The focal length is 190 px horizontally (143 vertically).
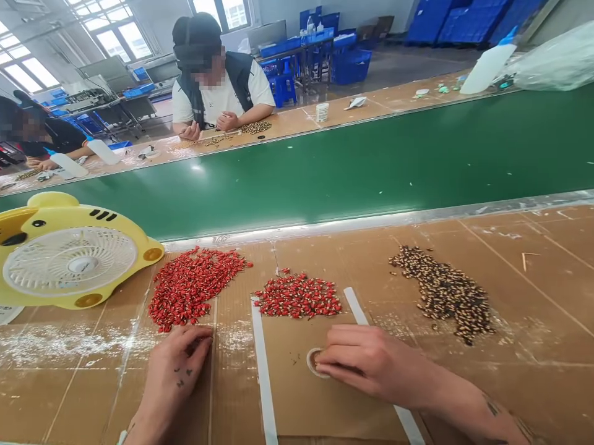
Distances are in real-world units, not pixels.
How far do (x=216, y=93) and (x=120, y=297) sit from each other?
1259 mm

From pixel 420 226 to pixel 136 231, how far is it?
0.59 meters

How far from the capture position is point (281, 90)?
290.9cm

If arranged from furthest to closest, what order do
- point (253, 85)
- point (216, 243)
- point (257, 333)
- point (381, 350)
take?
point (253, 85) > point (216, 243) > point (257, 333) > point (381, 350)

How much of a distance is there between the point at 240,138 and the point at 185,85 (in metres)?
0.46

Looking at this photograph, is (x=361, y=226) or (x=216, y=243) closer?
(x=216, y=243)

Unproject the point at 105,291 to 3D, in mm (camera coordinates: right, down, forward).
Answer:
(-413, 203, 327)

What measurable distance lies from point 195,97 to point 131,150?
53.4 centimetres

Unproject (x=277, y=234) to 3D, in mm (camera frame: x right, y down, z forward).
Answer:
(-51, 38, 476)

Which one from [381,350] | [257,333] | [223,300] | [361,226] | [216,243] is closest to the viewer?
[381,350]

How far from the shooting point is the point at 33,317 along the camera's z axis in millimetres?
306

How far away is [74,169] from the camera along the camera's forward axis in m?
0.73

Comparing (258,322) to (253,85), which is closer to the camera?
(258,322)

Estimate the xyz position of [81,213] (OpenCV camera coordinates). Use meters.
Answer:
(-0.350, -0.018, 0.235)

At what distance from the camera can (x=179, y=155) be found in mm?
830

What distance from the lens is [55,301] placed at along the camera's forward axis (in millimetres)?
256

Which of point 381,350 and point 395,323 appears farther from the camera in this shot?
point 395,323

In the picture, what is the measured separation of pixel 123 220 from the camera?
11.74 inches

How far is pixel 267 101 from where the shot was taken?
1.03 m

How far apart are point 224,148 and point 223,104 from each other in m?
0.45

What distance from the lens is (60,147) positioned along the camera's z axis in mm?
947

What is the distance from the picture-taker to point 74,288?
26.8 centimetres

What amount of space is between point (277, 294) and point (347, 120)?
3.103ft
